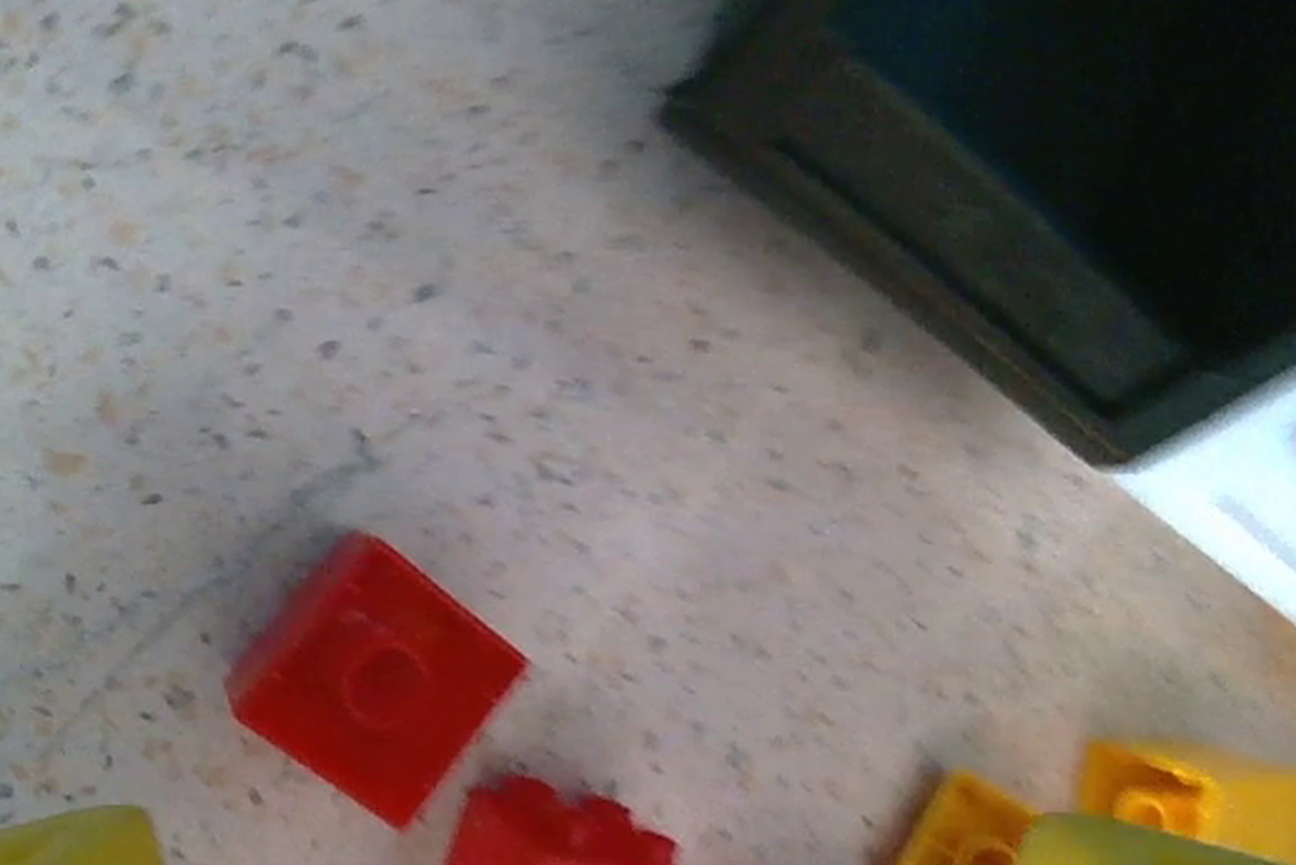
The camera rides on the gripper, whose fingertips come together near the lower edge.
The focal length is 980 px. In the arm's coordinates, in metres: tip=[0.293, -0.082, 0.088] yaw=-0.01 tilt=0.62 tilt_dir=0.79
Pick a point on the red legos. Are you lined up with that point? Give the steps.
Red legos: at (374, 675)
Going straight down, the gripper lands at: (415, 719)
Gap right in the image ≈ -0.006 m
Gap up in the image ≈ 0.007 m
Image right, in the arm's axes = (cos(yaw), sin(yaw)) = (cos(-0.01), sin(-0.01)) = (1.000, -0.010)
Image up, in the arm's axes = (-sin(yaw), cos(yaw)) = (0.010, 1.000)
Move = gap right × image right + gap up × image up = -0.006 × (1.000, -0.010) + 0.007 × (0.010, 1.000) = (-0.006, 0.007) m
New position = tip + move = (0.293, -0.082) + (-0.006, 0.007) = (0.287, -0.075) m
Distance to move = √((-0.006)² + 0.007²) = 0.009 m
Lined up (within 0.02 m)? 0.009 < 0.02, so yes
